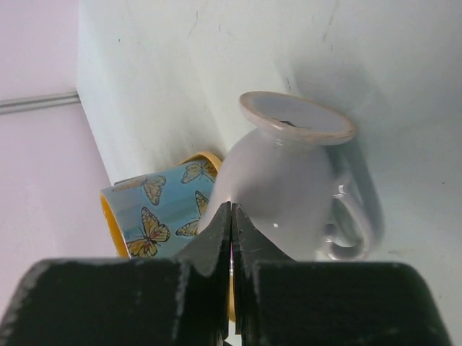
Q: If the mug at (153, 212) started tipping sideways toward the handle at (337, 252), which side of the mug at (153, 212), left or right as the camera sees it, would need a brace?
A: right
Q: If the arm carries something sideways from the handle at (337, 252) to the mug at (153, 212), which direction does it move across the picture, right or left?
A: left
